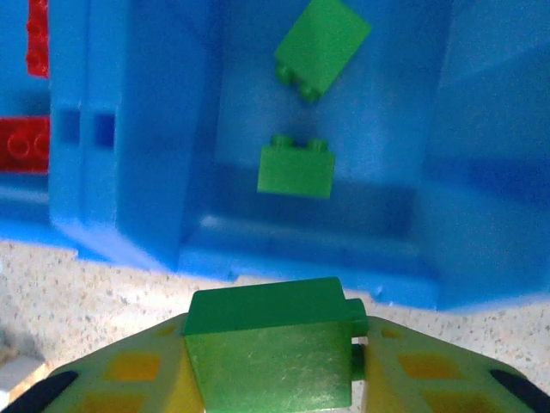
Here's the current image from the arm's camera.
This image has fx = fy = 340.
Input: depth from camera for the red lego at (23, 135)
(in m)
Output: Approx. 0.191 m
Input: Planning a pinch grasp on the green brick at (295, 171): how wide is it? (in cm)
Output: Approx. 1.9 cm
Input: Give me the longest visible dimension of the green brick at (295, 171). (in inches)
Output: Approx. 1.2 in
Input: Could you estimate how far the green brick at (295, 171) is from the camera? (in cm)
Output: Approx. 14.0 cm
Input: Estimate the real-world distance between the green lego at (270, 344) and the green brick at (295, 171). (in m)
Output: Approx. 0.079 m
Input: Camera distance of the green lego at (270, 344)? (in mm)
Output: Approx. 77 mm
